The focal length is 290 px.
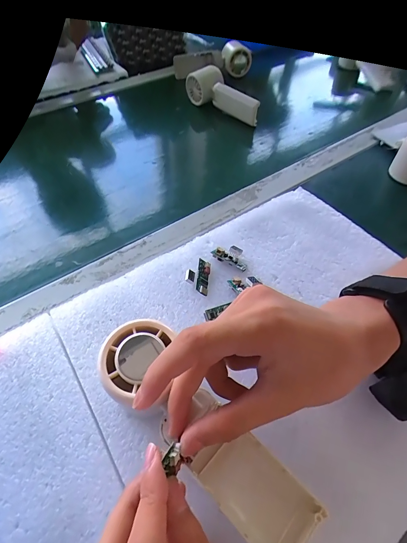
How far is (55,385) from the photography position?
0.752 ft

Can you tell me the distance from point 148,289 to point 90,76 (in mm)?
599

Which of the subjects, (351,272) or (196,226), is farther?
(196,226)

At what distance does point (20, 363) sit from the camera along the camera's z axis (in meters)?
0.239

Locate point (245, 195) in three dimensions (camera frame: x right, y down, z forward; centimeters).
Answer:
(6.0, -10.9, 41.6)

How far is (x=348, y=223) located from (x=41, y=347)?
1.123 ft

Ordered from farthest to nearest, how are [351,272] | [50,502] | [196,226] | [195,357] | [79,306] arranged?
[196,226]
[351,272]
[79,306]
[50,502]
[195,357]

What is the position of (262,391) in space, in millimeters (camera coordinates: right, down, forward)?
(34, 69, 168)

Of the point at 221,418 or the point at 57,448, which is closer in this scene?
the point at 221,418

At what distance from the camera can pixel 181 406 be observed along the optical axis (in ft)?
0.566

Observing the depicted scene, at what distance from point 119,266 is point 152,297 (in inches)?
3.36

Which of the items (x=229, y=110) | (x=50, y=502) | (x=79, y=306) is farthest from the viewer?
(x=229, y=110)

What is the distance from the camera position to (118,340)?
19.7 centimetres

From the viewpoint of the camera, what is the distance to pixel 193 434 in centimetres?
16.7

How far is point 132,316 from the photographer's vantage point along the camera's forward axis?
266 millimetres

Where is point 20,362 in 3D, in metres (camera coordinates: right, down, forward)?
(-0.150, 0.075, 0.239)

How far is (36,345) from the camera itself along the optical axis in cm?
24.7

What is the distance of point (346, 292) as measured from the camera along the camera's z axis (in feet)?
0.771

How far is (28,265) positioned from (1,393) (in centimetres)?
16.5

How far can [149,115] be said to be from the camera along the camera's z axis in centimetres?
86.0

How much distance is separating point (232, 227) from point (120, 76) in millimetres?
547

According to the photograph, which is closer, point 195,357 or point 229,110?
point 195,357

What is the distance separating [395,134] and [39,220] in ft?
2.058
